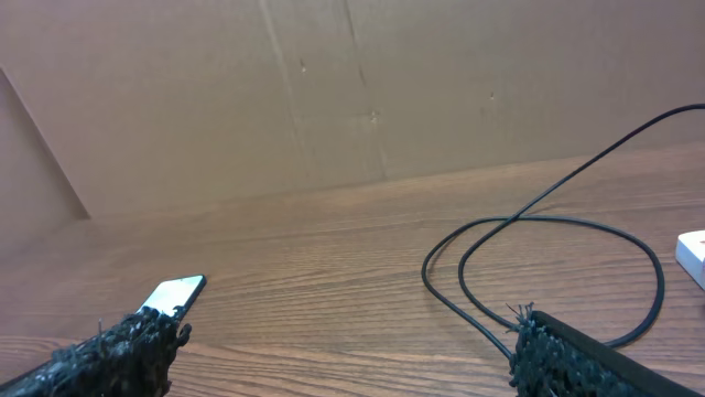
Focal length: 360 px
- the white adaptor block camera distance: 29 centimetres
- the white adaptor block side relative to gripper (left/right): Right
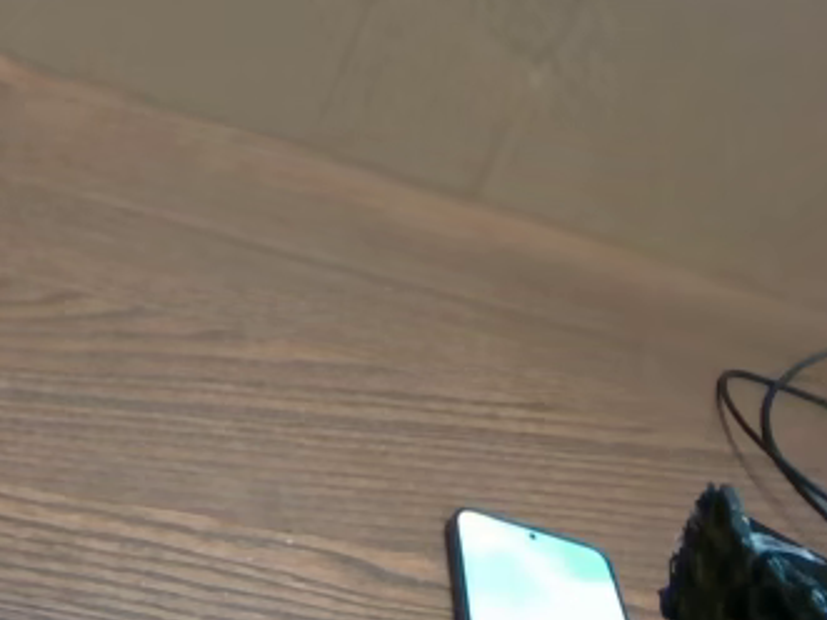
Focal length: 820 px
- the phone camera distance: 32 centimetres
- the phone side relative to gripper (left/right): Right
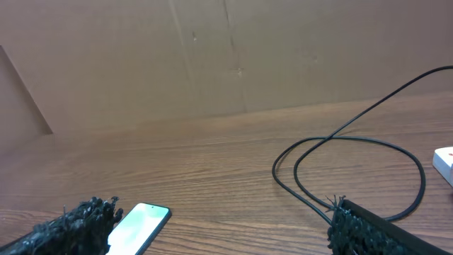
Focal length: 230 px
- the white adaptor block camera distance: 30 centimetres
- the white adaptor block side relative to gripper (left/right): Right
